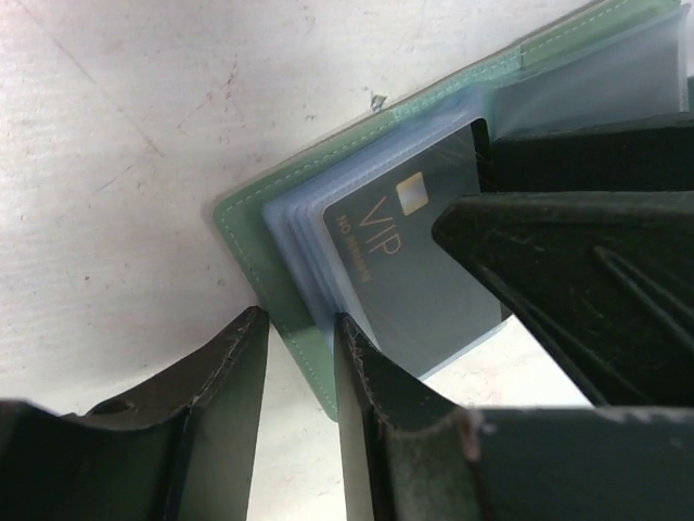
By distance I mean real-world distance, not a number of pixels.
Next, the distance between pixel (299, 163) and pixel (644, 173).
97 millimeters
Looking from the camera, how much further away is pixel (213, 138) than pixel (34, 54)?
25 millimeters
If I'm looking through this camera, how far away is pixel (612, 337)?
105 millimeters
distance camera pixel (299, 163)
132 millimeters
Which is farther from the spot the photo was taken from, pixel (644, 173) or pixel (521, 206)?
pixel (644, 173)
